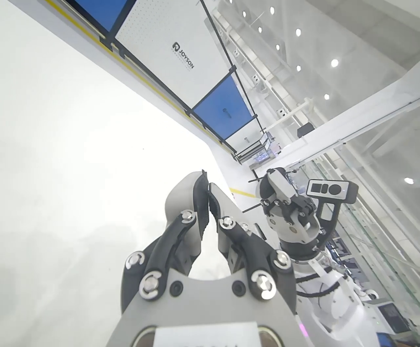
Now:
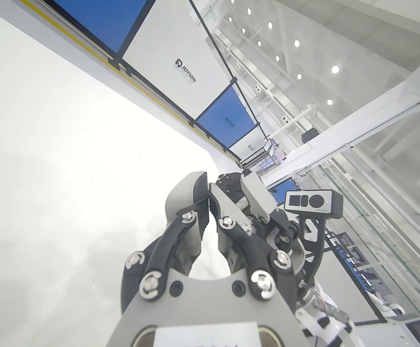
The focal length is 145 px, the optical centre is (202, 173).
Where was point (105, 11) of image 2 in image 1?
out of view
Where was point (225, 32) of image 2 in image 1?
[225, 15]
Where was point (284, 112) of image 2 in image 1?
[281, 104]
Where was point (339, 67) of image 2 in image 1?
[339, 60]
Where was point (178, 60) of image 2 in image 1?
[176, 43]
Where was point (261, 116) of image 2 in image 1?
[258, 108]
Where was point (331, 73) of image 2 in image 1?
[331, 66]
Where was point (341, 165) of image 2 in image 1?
[333, 161]
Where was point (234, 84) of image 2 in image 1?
[233, 72]
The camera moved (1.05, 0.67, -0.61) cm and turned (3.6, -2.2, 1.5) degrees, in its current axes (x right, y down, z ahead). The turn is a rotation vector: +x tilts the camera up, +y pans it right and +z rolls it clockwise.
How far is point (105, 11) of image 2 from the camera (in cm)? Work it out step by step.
In image 1: out of view, so can't triangulate
Depth by eye ≈ 113.9 cm
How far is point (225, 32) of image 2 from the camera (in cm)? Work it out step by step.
In image 1: (225, 15)
Lens distortion: small
Without the rotation = (225, 15) rotated by (-3.6, 2.2, -1.5) degrees = (225, 32)
Disparity in x = 225 − 225 = 0 px, too small to triangulate
Depth by eye ≈ 425.8 cm
